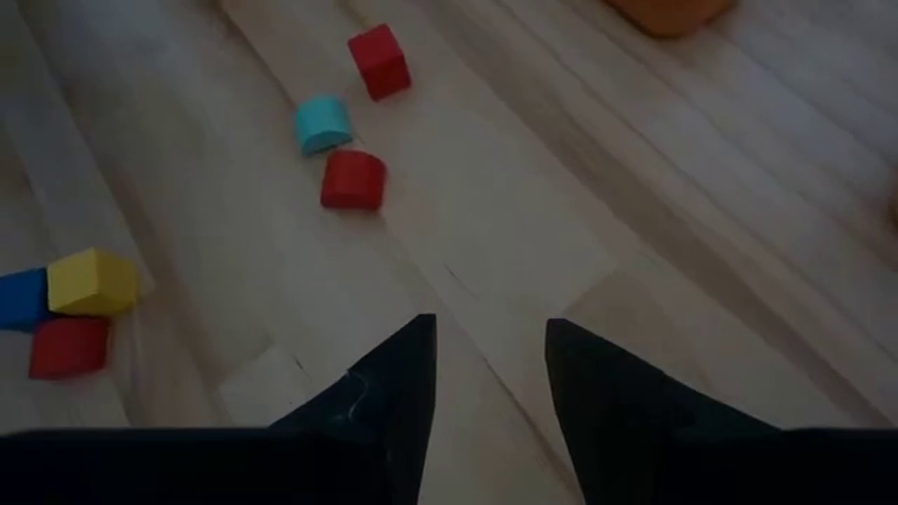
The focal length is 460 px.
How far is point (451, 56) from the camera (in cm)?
32.3
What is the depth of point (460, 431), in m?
0.241
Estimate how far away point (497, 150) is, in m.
0.294
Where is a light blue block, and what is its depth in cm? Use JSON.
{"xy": [323, 125], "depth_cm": 29.3}
